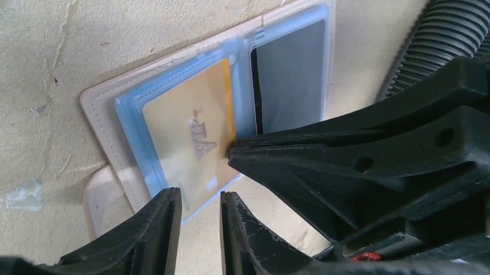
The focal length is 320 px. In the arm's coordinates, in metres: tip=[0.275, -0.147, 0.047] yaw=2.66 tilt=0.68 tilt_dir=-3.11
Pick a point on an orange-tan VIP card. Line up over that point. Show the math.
Orange-tan VIP card: pixel (189, 114)
Going straight down, the gripper lands at: (161, 157)
Error right in the picture ≈ 0.018 m
Error up in the picture ≈ 0.021 m
Picture right, in the arm's axes = (cos(yaw), sin(yaw)) = (cos(2.66), sin(2.66)) = (-0.886, 0.463)
Picture up, in the arm's axes = (-sin(yaw), cos(yaw)) = (-0.463, -0.886)
Move = error right × picture right + error up × picture up = 0.018 × (-0.886, 0.463) + 0.021 × (-0.463, -0.886) = (-0.026, -0.010) m
New position = tip + move = (0.275, -0.147) + (-0.026, -0.010) = (0.249, -0.157) m
Distance to move = √((-0.026)² + (-0.010)²) = 0.028 m
Lined up to begin with (within 0.02 m)? 0.028 ≥ 0.02, so no
